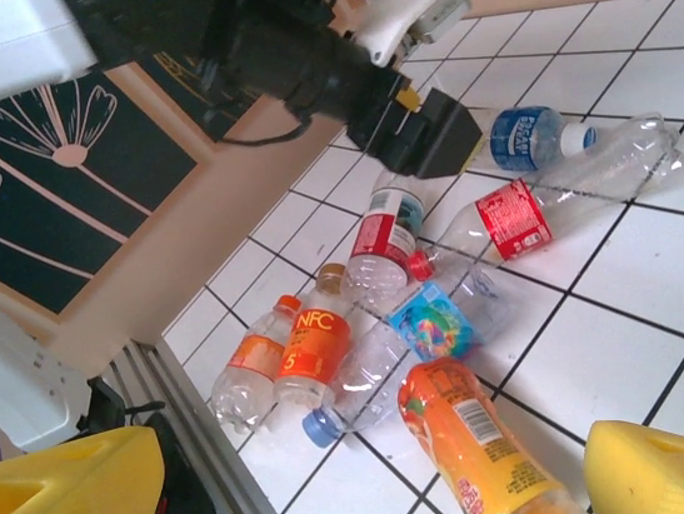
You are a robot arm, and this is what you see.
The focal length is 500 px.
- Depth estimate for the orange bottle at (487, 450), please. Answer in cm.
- 29.8 cm
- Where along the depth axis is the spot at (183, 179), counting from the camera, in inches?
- 30.9 in
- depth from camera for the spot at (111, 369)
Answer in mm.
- 778 mm
